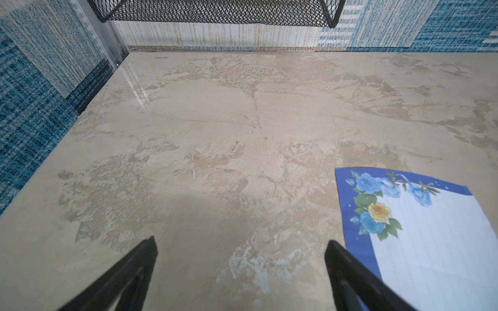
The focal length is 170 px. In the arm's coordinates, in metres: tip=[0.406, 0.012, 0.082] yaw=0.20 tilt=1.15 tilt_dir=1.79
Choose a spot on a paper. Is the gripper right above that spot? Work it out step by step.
Paper: at (419, 233)
Spot straight below the gripper: (239, 269)
Error right in the image ~ 0.157 m
Error up in the image ~ 0.022 m
Image right, in the arm's axes = (cos(yaw), sin(yaw)) = (cos(0.20), sin(0.20)) = (0.980, 0.199)
Image up, in the arm's axes = (-sin(yaw), cos(yaw)) = (-0.199, 0.980)
Move = error right * image right + error up * image up = 0.157 * (0.980, 0.199) + 0.022 * (-0.199, 0.980) = (0.149, 0.053) m
Goal = tip + move = (0.406, 0.012) + (0.149, 0.053) = (0.555, 0.065) m
Length of the move = sqrt(0.149**2 + 0.053**2) = 0.158 m
Lined up (within 0.02 m)? 0.158 >= 0.02, so no
